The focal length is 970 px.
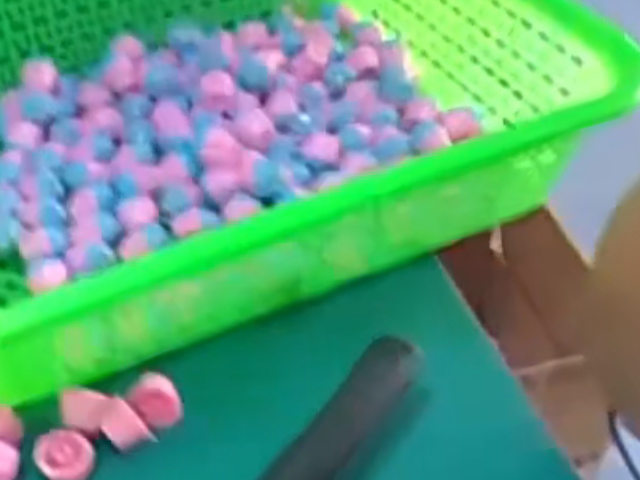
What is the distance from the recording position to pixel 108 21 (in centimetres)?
56.1

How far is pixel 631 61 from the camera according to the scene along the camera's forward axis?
0.484 m

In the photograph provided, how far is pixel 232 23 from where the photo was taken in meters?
0.595

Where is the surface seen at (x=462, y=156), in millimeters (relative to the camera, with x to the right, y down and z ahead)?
(57, -34, 405)

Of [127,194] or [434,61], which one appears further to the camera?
[434,61]

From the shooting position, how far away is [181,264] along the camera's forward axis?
358mm

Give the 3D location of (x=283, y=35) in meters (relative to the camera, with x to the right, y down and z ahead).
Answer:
(-0.023, -0.123, 0.589)

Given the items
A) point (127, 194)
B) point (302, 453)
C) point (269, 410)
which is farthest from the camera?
point (127, 194)

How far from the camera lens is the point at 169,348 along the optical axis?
16.43 inches

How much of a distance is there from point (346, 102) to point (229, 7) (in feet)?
0.358

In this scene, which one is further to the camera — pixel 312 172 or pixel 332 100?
pixel 332 100

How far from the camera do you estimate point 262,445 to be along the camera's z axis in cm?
40.2

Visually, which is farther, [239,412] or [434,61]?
[434,61]

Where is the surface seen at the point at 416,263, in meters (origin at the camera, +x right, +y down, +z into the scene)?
(0.045, 0.011, 0.474)

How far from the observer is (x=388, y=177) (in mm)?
394

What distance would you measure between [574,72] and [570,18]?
0.028m

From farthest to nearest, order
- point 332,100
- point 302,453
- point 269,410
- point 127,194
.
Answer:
point 332,100
point 127,194
point 269,410
point 302,453

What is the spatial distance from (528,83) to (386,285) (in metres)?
0.140

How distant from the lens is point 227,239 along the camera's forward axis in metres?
0.364

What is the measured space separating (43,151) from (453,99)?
8.85 inches

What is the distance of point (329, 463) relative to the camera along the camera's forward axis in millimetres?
376

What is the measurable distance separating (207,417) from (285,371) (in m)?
0.044

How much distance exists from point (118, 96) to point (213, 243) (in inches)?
7.94
